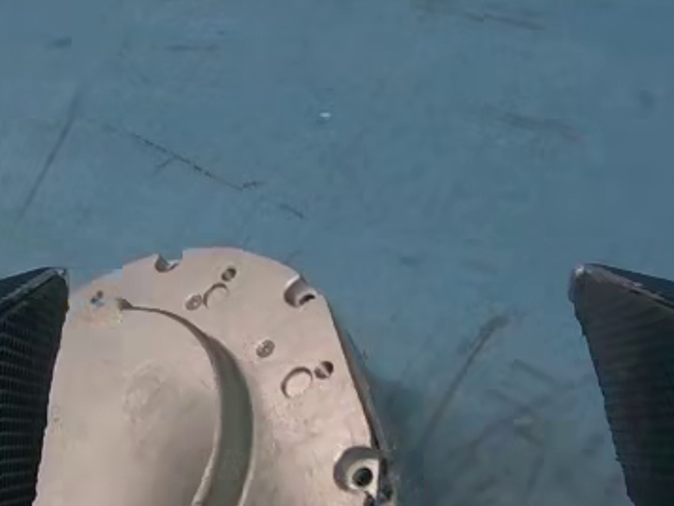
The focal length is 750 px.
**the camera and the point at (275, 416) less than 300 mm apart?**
Yes

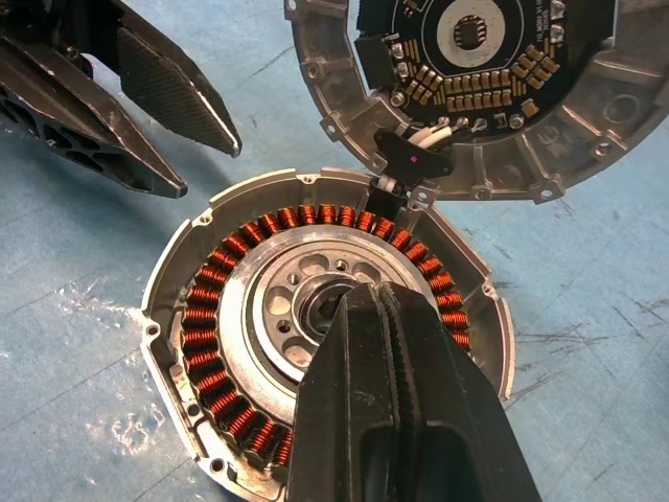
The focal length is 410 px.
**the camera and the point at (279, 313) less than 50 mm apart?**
No

